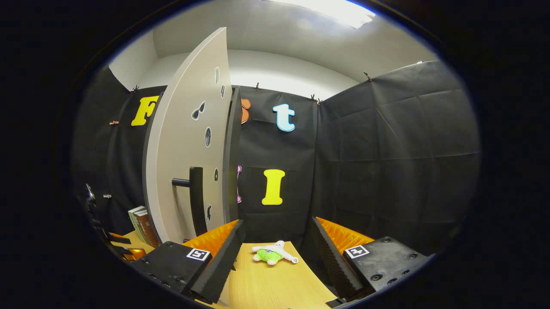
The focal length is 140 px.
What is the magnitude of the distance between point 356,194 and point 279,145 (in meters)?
0.699

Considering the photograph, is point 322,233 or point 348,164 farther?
point 348,164

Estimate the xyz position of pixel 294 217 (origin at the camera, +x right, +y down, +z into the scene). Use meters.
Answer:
(0.161, 0.583, 1.070)

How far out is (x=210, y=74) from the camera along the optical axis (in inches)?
8.44

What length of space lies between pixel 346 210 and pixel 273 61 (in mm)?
1862

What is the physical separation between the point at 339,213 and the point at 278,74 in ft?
5.315

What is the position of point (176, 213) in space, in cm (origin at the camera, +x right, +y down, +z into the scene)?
(-12.7, 8.2, 12.9)

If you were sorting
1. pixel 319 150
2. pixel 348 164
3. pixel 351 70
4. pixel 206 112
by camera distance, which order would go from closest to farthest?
pixel 206 112
pixel 348 164
pixel 319 150
pixel 351 70

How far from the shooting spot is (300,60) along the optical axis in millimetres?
1478

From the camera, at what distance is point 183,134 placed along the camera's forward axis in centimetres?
16.1

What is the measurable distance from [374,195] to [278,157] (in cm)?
74.7

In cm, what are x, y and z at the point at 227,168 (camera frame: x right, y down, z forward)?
(-16.3, 4.3, 44.2)

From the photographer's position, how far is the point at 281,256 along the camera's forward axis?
535 millimetres

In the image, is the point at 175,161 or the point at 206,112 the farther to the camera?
the point at 206,112

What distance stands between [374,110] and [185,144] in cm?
93.7

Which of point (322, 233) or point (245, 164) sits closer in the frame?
point (322, 233)

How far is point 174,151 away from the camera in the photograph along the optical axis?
5.50 inches

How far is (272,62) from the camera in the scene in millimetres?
1286

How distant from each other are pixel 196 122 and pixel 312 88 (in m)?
1.607

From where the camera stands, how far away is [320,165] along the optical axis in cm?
110.7

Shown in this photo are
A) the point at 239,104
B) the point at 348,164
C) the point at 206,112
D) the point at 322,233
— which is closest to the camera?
the point at 322,233

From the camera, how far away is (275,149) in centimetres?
107.2

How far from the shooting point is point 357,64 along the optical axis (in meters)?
1.437
